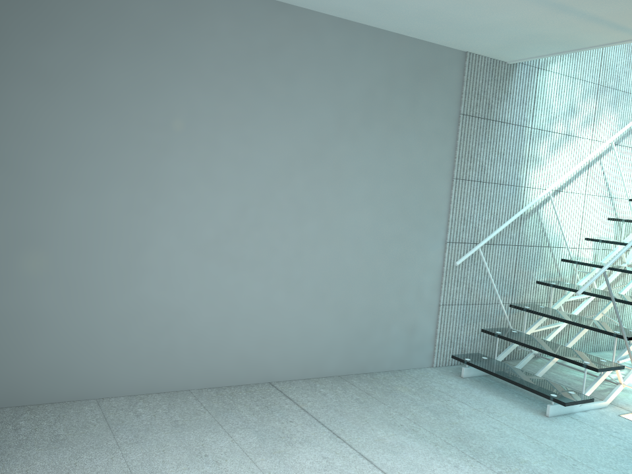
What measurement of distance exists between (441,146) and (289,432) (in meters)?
1.96

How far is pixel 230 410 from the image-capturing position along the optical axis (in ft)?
9.04

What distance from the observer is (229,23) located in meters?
2.84

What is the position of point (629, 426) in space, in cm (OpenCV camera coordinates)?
(162, 98, 302)

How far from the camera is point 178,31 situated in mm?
2726

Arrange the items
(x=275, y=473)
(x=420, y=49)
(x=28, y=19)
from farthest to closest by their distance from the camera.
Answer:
(x=420, y=49) > (x=28, y=19) > (x=275, y=473)

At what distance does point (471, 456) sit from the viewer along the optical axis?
98.4 inches

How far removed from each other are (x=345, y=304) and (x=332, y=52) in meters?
1.41

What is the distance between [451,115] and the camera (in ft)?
11.8

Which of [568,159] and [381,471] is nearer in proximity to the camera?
[381,471]

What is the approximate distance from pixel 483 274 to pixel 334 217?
1.23 meters

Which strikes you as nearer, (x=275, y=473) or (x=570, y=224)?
(x=275, y=473)

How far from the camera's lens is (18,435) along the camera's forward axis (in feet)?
7.58

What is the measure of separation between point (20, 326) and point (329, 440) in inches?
56.1

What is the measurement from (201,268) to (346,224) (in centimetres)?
87

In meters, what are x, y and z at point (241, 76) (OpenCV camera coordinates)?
(-0.37, -0.80, 2.90)

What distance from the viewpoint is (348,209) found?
3.31m

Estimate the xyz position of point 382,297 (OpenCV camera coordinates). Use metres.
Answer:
(0.40, 0.36, 3.51)

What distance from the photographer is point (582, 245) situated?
436 cm

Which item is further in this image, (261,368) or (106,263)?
(261,368)

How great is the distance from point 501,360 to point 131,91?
272cm

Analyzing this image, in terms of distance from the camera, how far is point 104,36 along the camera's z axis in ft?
8.43

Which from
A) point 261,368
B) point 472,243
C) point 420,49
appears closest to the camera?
point 261,368
